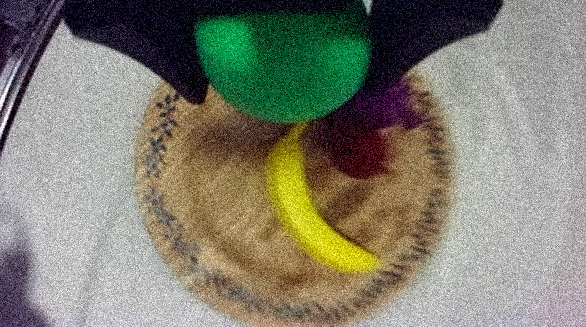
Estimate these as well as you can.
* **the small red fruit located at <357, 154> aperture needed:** 0.05 m
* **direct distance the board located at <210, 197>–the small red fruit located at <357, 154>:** 0.14 m
